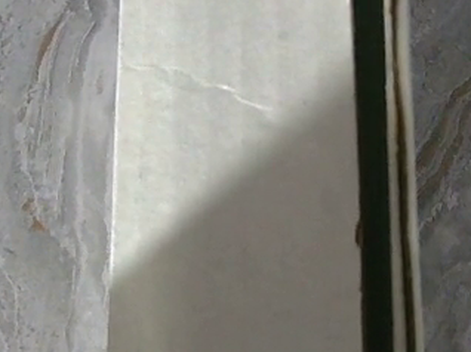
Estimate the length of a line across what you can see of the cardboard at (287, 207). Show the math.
Physical size ≈ 3.2 cm
Edge pixels: (114, 207), (400, 207)
Apparent size = 400 - 114 = 286 px
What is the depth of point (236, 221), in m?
0.062
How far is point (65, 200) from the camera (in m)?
0.191
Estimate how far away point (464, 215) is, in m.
0.202
